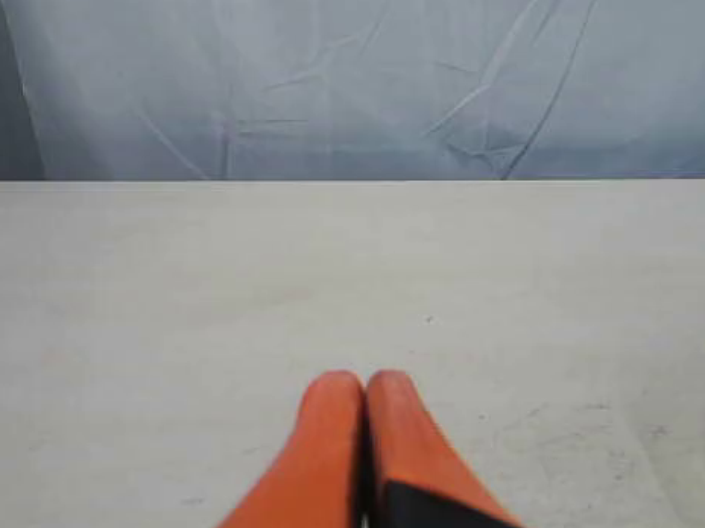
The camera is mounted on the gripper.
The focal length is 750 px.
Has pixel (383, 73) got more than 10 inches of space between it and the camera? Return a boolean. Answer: True
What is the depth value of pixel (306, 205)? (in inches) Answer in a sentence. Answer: Pixel (306, 205) sits about 25.4 inches away.
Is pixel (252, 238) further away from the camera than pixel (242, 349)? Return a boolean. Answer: True
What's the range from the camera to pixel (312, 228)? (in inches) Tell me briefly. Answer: Around 23.8 inches.
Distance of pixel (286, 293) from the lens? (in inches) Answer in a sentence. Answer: It's about 20.5 inches away.
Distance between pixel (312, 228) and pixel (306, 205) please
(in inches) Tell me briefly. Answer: 1.8 inches or so.
